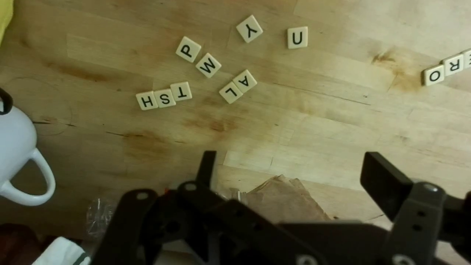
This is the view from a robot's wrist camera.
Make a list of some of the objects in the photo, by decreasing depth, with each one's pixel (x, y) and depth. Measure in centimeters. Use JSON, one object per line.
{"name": "brown paper bag", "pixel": [279, 199], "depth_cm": 37.0}
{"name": "clear plastic wrapper", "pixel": [100, 211], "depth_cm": 32.3}
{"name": "white mug", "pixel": [18, 138], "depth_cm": 26.4}

